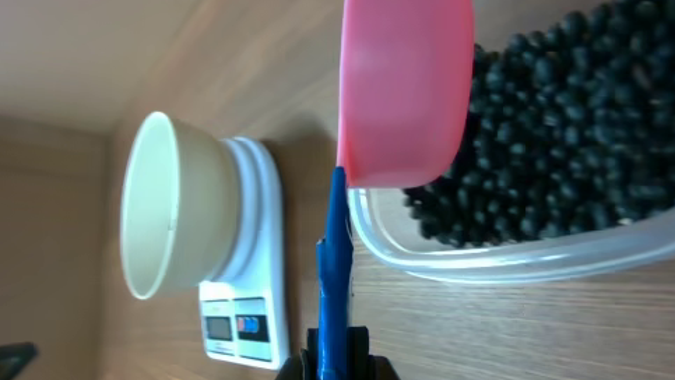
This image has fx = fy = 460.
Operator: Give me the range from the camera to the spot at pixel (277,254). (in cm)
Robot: Its depth is about 39.1 centimeters.
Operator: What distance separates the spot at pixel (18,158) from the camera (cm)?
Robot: Roughly 101.1 centimeters from the viewpoint.
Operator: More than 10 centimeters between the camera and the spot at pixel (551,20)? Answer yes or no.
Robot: Yes.
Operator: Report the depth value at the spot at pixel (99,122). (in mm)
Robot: The camera is 1057 millimeters from the spot at pixel (99,122).
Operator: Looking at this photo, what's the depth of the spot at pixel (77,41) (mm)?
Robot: Maybe 744 millimeters.
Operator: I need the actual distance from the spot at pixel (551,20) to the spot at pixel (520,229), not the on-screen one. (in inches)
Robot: 4.4 inches
